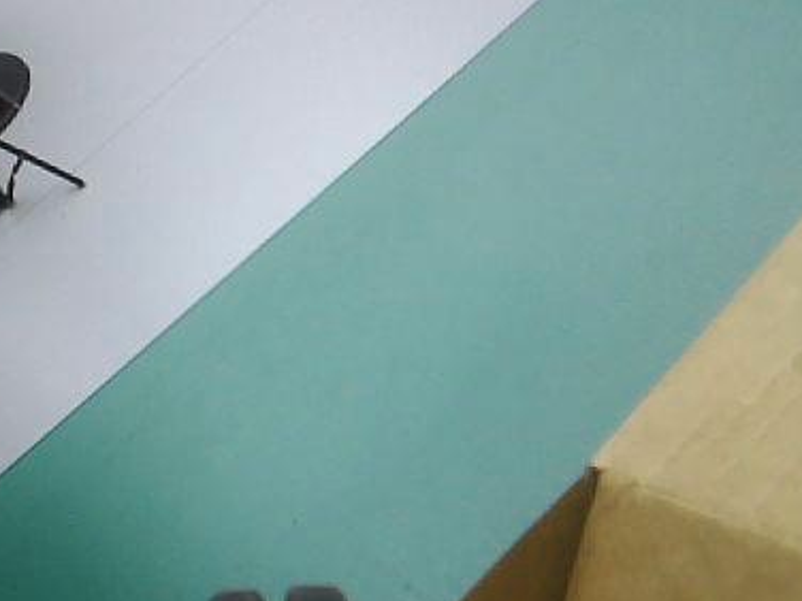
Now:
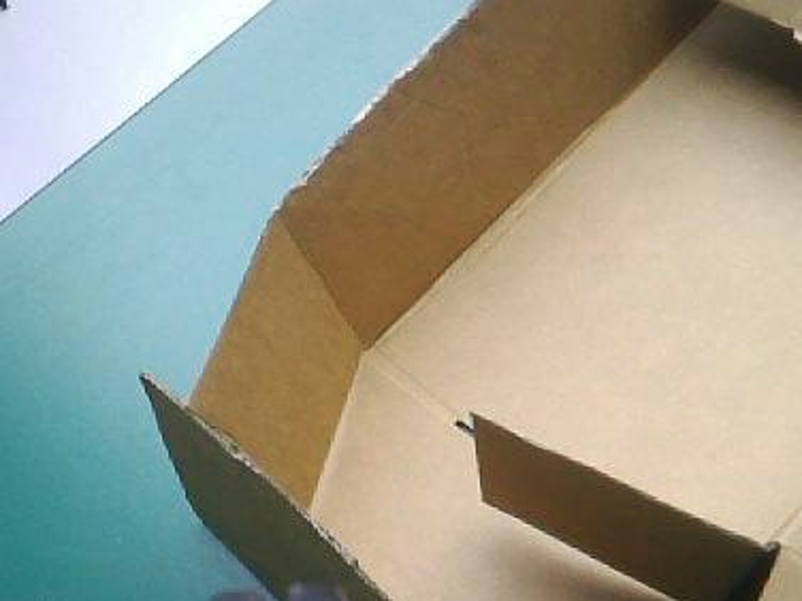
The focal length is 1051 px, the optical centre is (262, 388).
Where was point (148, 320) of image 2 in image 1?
[230, 490]
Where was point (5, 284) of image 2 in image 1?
[93, 459]
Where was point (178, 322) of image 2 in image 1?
[259, 491]
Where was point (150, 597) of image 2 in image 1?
out of view
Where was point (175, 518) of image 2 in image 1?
out of view
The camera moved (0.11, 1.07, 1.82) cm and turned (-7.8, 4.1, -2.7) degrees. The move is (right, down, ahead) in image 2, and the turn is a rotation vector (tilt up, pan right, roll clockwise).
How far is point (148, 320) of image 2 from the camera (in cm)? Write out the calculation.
Same point in image 1: (230, 490)
Lens distortion: small
Corrected for the turn = (230, 490) rotated by (7.8, -4.1, 2.7) degrees = (153, 343)
Shift in y = 343 - 320 = 23 px
Pixels from centre = 343 - 388 = -45 px
Depth = (focal length * move down - pixels from centre * move ahead) / shift = (1051 * 1.07 - (-45) * 1.82) / 23 = (1124.57 - (-81.9)) / 23 = 1206.47 / 23 = 52.5 cm
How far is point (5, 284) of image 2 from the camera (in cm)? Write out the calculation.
Same point in image 1: (93, 459)
Lens distortion: small
Corrected for the turn = (93, 459) rotated by (7.8, -4.1, 2.7) degrees = (15, 306)
Shift in y = 306 - 284 = 22 px
Pixels from centre = 306 - 388 = -82 px
Depth = (focal length * move down - pixels from centre * move ahead) / shift = (1051 * 1.07 - (-82) * 1.82) / 22 = (1124.57 - (-149.24)) / 22 = 1273.81 / 22 = 57.9 cm
